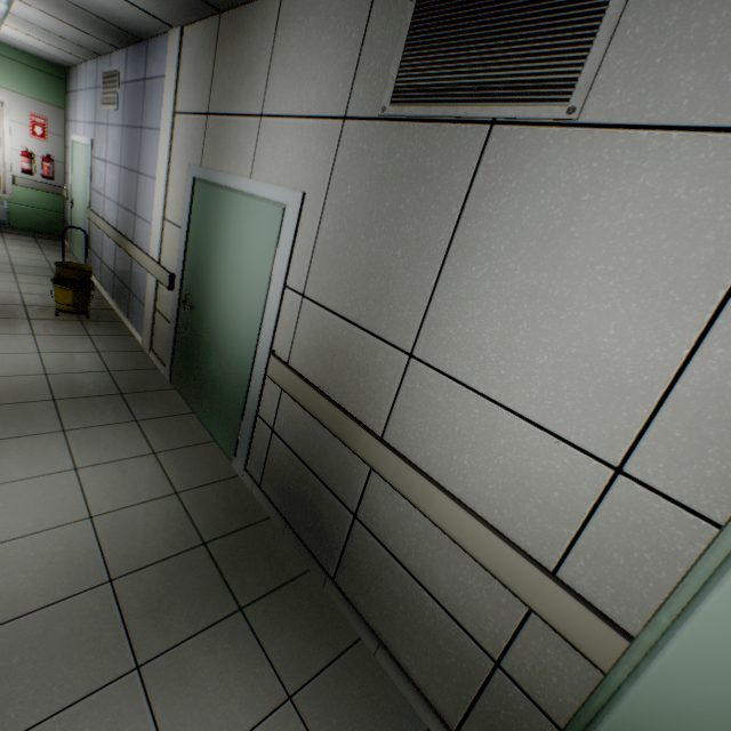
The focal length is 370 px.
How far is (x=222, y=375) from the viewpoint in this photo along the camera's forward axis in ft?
10.3

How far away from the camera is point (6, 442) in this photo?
2.61 meters

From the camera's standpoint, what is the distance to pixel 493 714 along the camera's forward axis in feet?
5.09

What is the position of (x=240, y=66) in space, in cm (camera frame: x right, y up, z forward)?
(-93, 221, 271)

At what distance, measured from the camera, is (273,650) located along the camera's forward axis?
188cm

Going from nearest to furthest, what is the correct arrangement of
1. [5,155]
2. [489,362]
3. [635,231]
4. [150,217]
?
[635,231] → [489,362] → [150,217] → [5,155]

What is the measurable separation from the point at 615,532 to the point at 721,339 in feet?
2.23

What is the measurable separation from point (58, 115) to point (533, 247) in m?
10.0

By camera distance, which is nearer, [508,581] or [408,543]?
[508,581]

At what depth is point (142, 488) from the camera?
8.48 ft

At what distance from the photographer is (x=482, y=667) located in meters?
1.58

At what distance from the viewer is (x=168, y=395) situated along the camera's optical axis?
3.75m

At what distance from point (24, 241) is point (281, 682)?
9354 millimetres

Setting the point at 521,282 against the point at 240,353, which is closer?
the point at 521,282

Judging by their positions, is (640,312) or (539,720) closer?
(640,312)

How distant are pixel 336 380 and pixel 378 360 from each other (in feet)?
1.16

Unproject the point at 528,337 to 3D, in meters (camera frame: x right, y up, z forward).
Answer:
(0.62, 0.11, 1.38)

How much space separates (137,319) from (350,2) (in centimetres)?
422

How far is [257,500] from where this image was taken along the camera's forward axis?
9.14 feet

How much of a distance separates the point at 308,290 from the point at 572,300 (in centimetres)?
149

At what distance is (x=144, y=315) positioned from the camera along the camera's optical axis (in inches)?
175

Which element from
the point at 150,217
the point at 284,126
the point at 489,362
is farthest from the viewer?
the point at 150,217

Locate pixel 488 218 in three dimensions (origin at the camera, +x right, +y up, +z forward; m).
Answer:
(0.49, 0.59, 1.47)
